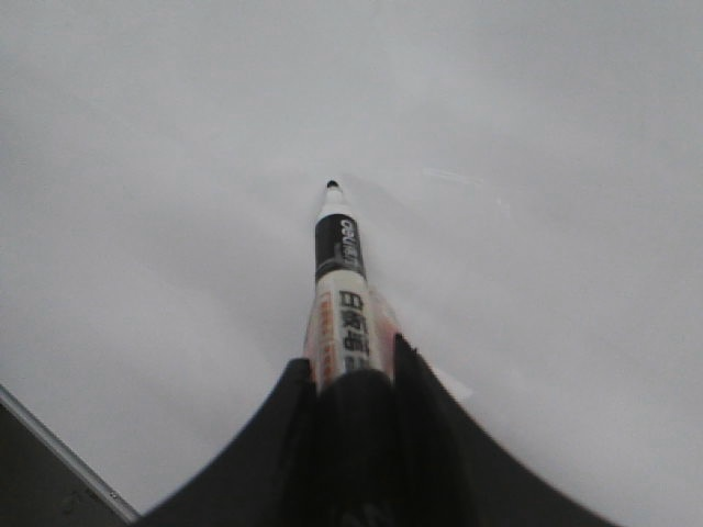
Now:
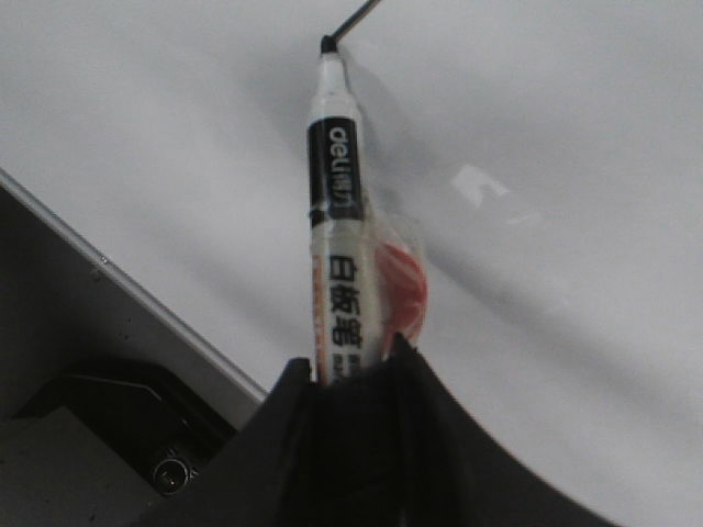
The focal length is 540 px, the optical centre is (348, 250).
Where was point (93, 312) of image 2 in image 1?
out of view
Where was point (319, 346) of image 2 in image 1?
moved
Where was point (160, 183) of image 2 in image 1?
[185, 422]
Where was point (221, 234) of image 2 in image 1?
hidden
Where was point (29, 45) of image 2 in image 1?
[95, 321]
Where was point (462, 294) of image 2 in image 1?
hidden
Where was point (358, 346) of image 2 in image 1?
moved
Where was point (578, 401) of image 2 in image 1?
out of view
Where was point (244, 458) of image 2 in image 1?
on the gripper
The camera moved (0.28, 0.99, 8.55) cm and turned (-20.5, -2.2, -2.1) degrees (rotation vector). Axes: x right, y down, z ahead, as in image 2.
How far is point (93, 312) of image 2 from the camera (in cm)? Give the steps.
Same point in image 1: out of view, so can't triangulate
Depth by eye ≈ 106.0 cm
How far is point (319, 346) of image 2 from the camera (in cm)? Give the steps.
Same point in image 1: it moved, so can't triangulate
Depth by eye ≈ 11.8 cm
